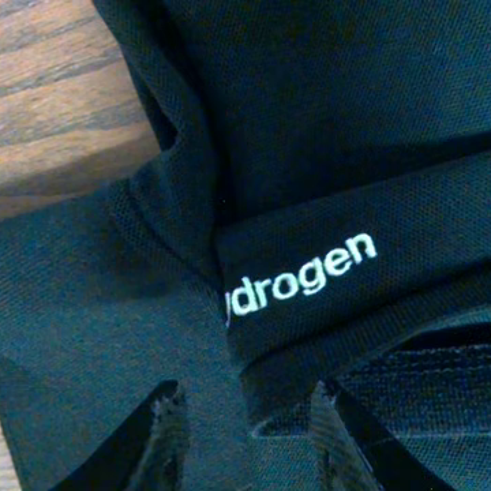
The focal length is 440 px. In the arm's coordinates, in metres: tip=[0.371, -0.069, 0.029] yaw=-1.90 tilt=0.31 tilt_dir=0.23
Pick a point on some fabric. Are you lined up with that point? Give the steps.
Fabric: pixel (390, 232)
Spot straight below the gripper: (251, 388)
Gap right in the image ≈ 0.030 m
Gap up in the image ≈ 0.036 m
Image right, in the arm's axes = (cos(yaw), sin(yaw)) = (cos(-1.90), sin(-1.90)) = (-0.323, -0.946)
Image up, in the arm's axes = (-sin(yaw), cos(yaw)) = (0.946, -0.323)
Move = gap right × image right + gap up × image up = 0.030 × (-0.323, -0.946) + 0.036 × (0.946, -0.323) = (0.024, -0.040) m
Goal = tip + move = (0.371, -0.069) + (0.024, -0.040) = (0.395, -0.109) m
Distance to move = √(0.024² + (-0.040)²) = 0.047 m
Lined up (within 0.02 m)? 0.047 ≥ 0.02, so no
